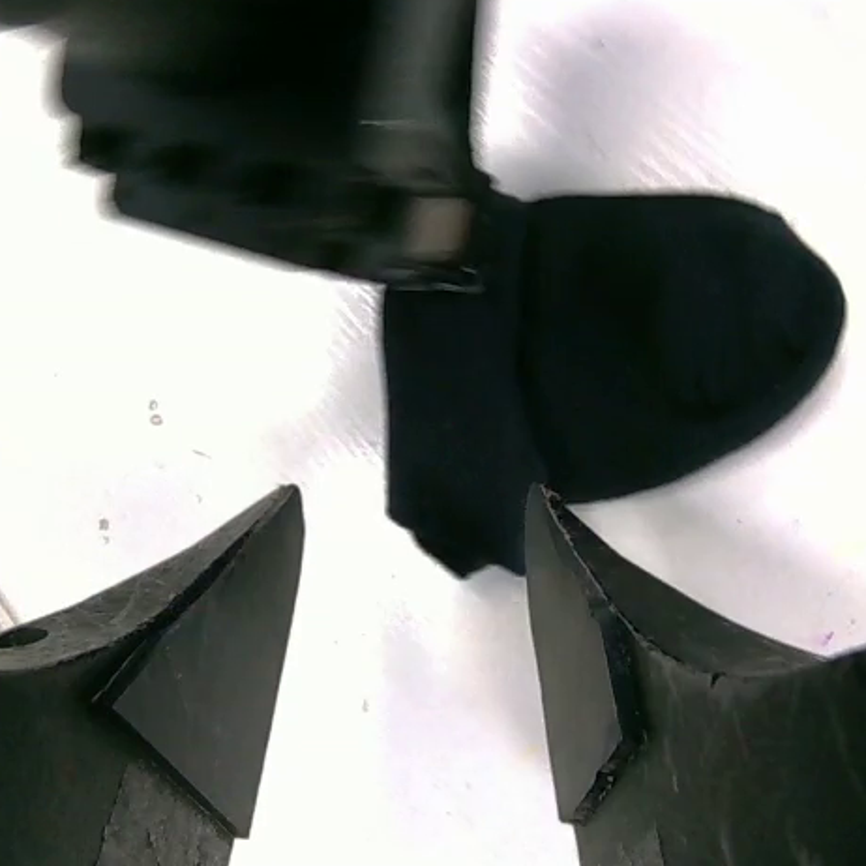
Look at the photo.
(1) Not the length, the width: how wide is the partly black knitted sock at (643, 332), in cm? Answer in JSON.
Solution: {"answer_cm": 12.3}
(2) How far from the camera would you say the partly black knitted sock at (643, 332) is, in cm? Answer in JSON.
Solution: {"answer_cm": 19.8}
